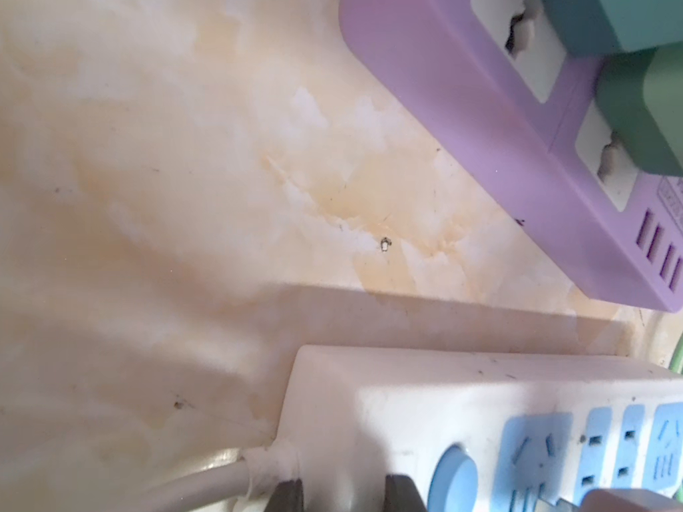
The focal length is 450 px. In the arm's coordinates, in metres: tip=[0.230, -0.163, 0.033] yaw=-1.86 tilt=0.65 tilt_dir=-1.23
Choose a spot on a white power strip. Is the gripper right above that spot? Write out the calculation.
White power strip: at (556, 427)
Going straight down, the gripper lands at: (336, 508)
Gap right in the image ≈ 0.076 m
Gap up in the image ≈ -0.002 m
Image right, in the arm's axes = (cos(yaw), sin(yaw)) = (cos(-1.86), sin(-1.86)) = (-0.285, -0.958)
Image up, in the arm's axes = (-sin(yaw), cos(yaw)) = (0.958, -0.285)
Move = gap right × image right + gap up × image up = 0.076 × (-0.285, -0.958) + (-0.002) × (0.958, -0.285) = (-0.024, -0.072) m
Goal = tip + move = (0.230, -0.163) + (-0.024, -0.072) = (0.206, -0.235) m
Length of the move = √((-0.024)² + (-0.072)²) = 0.076 m
Lined up (within 0.02 m)? 0.076 ≥ 0.02, so no
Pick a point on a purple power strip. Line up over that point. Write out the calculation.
Purple power strip: at (628, 252)
Going straight down, the gripper lands at: (336, 508)
Gap right in the image ≈ 0.107 m
Gap up in the image ≈ 0.044 m
Image right, in the arm's axes = (cos(yaw), sin(yaw)) = (cos(-1.86), sin(-1.86)) = (-0.285, -0.958)
Image up, in the arm's axes = (-sin(yaw), cos(yaw)) = (0.958, -0.285)
Move = gap right × image right + gap up × image up = 0.107 × (-0.285, -0.958) + 0.044 × (0.958, -0.285) = (0.012, -0.115) m
Goal = tip + move = (0.230, -0.163) + (0.012, -0.115) = (0.242, -0.278) m
Length of the move = √(0.012² + (-0.115)²) = 0.116 m
Lined up before moving (within 0.02 m)? 0.116 ≥ 0.02, so no
